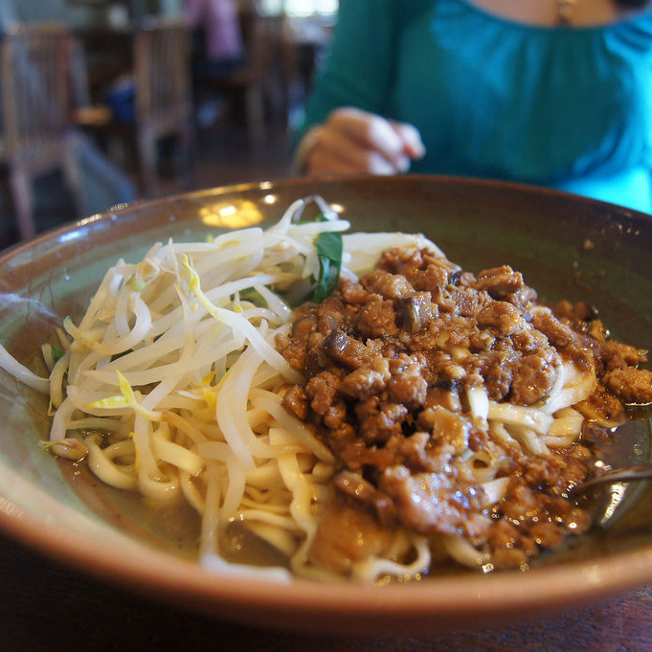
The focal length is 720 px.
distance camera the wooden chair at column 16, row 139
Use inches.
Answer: 82.7
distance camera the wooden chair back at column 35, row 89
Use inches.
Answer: 84.3
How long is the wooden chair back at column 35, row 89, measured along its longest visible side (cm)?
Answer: 41.5
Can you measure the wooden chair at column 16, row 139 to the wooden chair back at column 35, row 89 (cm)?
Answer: 16.9
